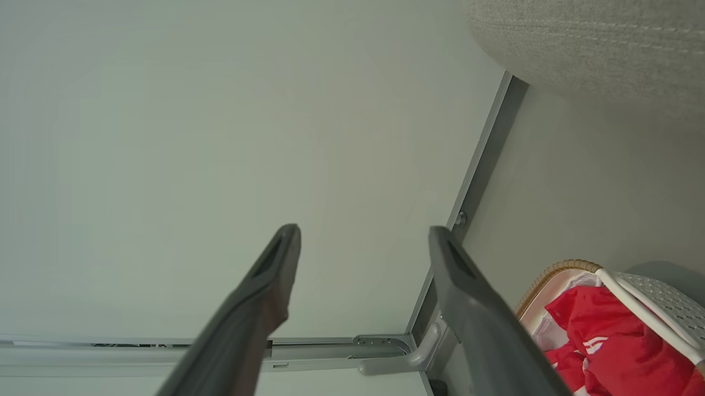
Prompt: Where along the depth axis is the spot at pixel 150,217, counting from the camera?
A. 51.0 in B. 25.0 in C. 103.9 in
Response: B

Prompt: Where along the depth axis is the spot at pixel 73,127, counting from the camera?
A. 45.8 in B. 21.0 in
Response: B

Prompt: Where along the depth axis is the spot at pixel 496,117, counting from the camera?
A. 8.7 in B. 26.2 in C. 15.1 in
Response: B

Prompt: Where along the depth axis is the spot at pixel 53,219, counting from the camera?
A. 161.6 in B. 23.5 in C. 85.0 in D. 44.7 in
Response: B

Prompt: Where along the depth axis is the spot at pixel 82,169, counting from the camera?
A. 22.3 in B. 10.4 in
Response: A

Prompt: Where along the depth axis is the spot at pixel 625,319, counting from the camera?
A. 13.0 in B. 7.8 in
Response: A

